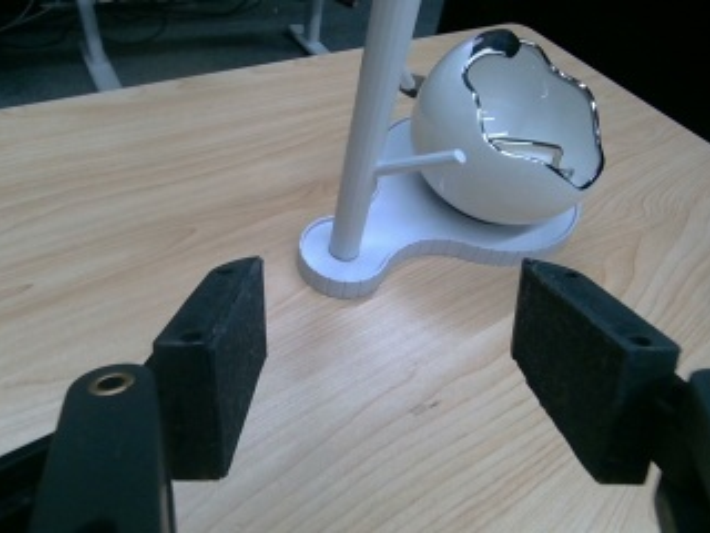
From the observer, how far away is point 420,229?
0.333 meters

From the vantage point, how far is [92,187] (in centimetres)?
32.3

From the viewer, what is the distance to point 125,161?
34.6cm

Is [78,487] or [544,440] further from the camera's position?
[544,440]

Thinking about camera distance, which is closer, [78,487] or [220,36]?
[78,487]

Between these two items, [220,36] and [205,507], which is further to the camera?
[220,36]

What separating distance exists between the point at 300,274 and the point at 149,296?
3.58 inches

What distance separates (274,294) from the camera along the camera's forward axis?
295 mm

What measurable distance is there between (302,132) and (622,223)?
278 mm

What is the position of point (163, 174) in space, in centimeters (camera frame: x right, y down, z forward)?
(-13.9, -6.7, 34.4)

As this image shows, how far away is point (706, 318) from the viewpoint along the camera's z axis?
347mm

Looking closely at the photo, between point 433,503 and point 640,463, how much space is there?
182 mm

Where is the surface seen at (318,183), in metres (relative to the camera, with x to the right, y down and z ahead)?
(-0.028, -0.064, 0.366)

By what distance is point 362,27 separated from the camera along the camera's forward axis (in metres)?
1.989

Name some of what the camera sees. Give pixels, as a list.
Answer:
- shell [493,145]

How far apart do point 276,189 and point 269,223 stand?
0.112 ft

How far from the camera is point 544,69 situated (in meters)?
0.355

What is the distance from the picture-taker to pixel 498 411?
27.1 centimetres
